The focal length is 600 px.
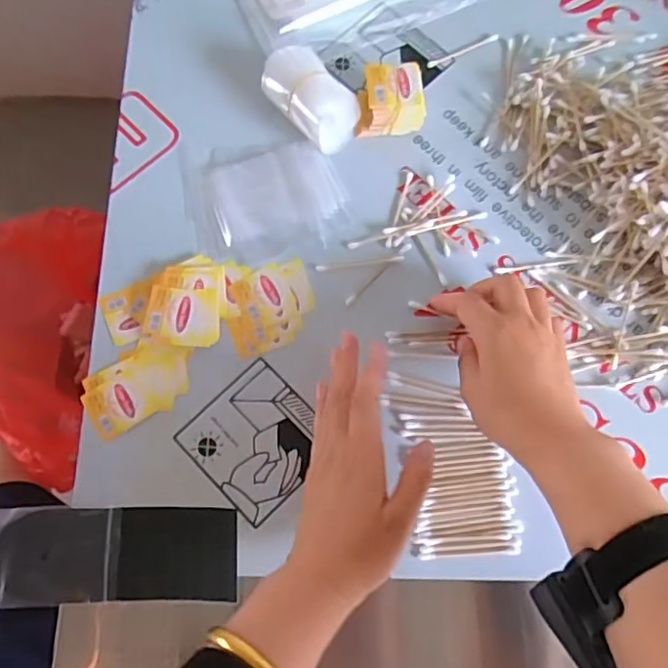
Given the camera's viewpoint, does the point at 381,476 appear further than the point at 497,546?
No

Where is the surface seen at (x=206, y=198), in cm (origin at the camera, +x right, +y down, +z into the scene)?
(-10.7, -11.4, 50.1)

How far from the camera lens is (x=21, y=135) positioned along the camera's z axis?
1061mm

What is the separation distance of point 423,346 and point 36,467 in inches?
19.27

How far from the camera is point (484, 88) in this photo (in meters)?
0.529

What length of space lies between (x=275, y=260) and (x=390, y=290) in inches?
3.80

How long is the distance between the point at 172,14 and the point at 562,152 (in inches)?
15.06

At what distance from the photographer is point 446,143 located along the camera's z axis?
521 millimetres

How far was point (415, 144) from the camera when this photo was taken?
1.708 feet

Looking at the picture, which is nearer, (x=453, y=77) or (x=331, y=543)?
(x=331, y=543)

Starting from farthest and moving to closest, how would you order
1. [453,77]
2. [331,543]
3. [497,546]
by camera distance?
[453,77] > [497,546] > [331,543]

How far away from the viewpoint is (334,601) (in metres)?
0.341

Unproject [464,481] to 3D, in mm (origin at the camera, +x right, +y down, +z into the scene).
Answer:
(96, 109, 439)

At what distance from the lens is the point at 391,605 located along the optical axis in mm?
850

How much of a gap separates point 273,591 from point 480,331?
8.22 inches

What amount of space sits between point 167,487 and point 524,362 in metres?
0.267

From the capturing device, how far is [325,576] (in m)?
0.348

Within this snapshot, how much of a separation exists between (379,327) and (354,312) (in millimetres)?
24

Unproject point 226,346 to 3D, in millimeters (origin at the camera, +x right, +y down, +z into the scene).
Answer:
(-84, 10, 465)

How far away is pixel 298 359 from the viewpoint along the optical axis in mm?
467

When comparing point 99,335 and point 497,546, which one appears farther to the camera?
point 99,335

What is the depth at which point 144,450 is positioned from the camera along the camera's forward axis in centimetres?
44.4

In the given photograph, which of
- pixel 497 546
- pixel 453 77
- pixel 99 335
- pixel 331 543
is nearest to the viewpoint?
pixel 331 543
